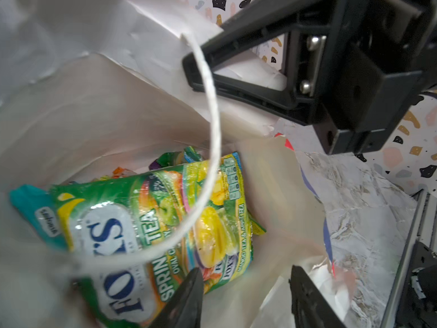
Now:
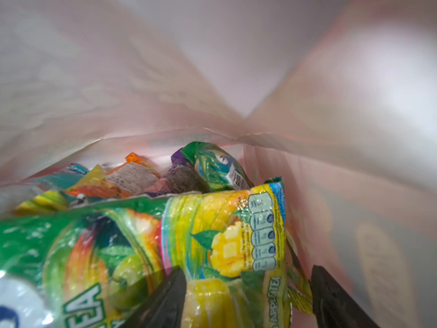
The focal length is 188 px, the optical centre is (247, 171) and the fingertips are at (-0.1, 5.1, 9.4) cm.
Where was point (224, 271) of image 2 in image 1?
[215, 200]
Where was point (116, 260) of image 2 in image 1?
[160, 198]
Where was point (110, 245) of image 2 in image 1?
[156, 190]
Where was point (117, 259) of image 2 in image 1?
[160, 198]
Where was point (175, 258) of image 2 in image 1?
[189, 197]
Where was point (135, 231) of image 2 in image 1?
[169, 180]
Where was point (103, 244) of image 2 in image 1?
[153, 189]
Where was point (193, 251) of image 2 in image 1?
[198, 192]
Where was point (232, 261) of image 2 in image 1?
[219, 194]
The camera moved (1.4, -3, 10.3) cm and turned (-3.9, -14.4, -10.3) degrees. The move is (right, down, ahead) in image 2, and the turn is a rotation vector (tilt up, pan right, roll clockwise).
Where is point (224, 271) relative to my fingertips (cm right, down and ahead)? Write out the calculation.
Same point in image 1: (215, 200)
Lens distortion: small
Corrected for the turn = (215, 200) rotated by (3.9, 14.4, 10.3) degrees = (259, 185)
Parallax in y = 185 − 271 = -86 px
Pixels from centre = 185 − 171 = 14 px
Depth = (focal length × move down − pixels from centre × move ahead) ÷ parallax = (188 × (-3) − 14 × 10.3) ÷ (-86) = (-564 − 144.2) ÷ (-86) = -708.2 ÷ (-86) = 8.2 cm
Right of the camera ≈ -1.0 cm
Down from the camera ≈ 4.1 cm
Offset = (right, down, depth) − fingertips = (-1.0, 4.1, 8.2) − (-0.1, 5.1, 9.4) = (-0.9, -1.0, -1.2) cm
Would closing now pinch that exact spot? maybe
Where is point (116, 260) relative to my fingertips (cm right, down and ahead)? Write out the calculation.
Same point in image 1: (160, 198)
Lens distortion: small
Corrected for the turn = (160, 198) rotated by (3.9, 14.4, 10.3) degrees = (210, 173)
Parallax in x = 210 − 116 = 94 px
Pixels from centre = 210 − 247 = -37 px
Depth = (focal length × move right − pixels from centre × move ahead) ÷ parallax = (188 × 1.4 − (-37) × 10.3) ÷ 94 = (263.2 − (-381.1)) ÷ 94 = 644.3 ÷ 94 = 6.9 cm
Right of the camera ≈ -4.8 cm
Down from the camera ≈ 3.0 cm
Offset = (right, down, depth) − fingertips = (-4.8, 3.0, 6.9) − (-0.1, 5.1, 9.4) = (-4.7, -2.1, -2.5) cm
Would closing now pinch that exact spot? no
